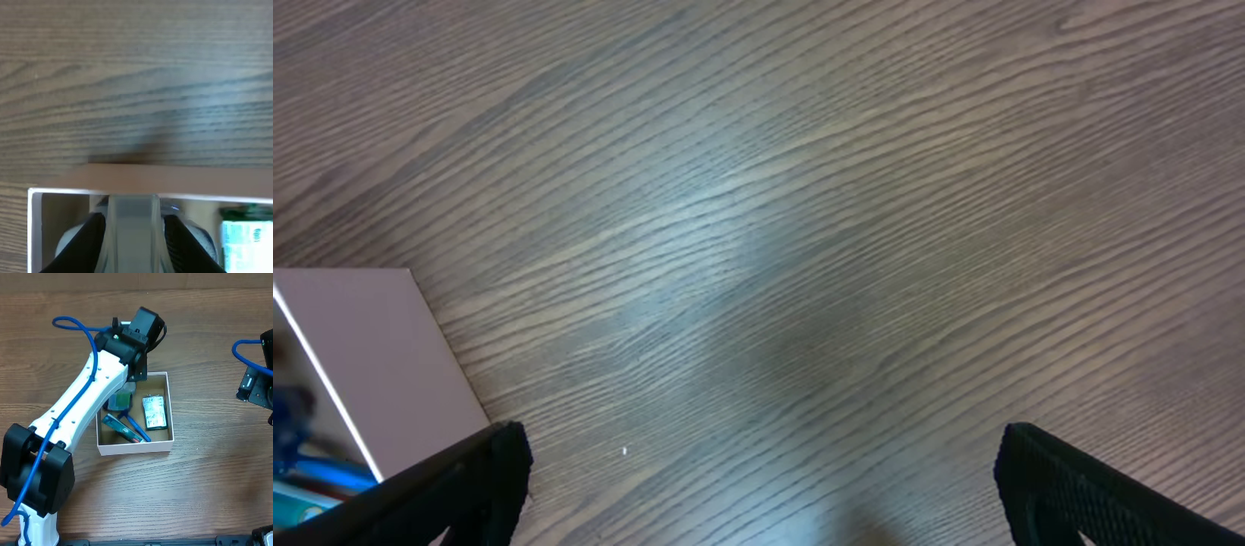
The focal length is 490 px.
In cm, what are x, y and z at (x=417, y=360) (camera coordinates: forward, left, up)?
(30.0, 20.8, -5.5)

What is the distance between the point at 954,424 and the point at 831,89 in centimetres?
25.6

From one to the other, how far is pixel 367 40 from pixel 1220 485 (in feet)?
2.26

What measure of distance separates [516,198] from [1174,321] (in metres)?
0.48

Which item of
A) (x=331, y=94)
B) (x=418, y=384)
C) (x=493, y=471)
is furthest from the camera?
(x=331, y=94)

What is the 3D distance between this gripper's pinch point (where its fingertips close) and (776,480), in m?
0.28

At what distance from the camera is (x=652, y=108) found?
347mm

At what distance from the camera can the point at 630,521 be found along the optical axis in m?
0.34

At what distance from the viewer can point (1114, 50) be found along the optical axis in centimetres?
35.8

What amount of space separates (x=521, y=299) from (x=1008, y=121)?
1.215 feet

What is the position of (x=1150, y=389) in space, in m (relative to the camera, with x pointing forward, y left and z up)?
(0.358, -0.290, -0.087)

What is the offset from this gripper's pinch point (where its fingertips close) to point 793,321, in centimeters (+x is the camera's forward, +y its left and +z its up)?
(25.5, -2.8, 0.0)

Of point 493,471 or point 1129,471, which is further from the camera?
point 1129,471

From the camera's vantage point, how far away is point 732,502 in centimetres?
34.7

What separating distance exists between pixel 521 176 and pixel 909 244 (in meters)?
0.28

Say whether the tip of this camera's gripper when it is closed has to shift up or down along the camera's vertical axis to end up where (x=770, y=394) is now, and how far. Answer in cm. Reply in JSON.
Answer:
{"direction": "down", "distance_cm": 5.3}

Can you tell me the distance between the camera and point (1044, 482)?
0.08 metres

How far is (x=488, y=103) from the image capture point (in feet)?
1.12

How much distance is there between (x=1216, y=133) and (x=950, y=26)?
213 millimetres

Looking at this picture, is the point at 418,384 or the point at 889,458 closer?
the point at 418,384

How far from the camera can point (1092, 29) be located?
0.36 meters

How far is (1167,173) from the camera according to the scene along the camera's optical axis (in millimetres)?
359

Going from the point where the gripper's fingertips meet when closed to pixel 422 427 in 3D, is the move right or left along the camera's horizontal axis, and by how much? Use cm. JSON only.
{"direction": "left", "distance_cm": 18.9}

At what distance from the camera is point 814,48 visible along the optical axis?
1.150 ft

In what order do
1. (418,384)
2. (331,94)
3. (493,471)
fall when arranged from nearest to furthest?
(493,471) → (418,384) → (331,94)

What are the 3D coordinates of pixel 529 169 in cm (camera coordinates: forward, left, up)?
(34.3, 15.8, 7.1)
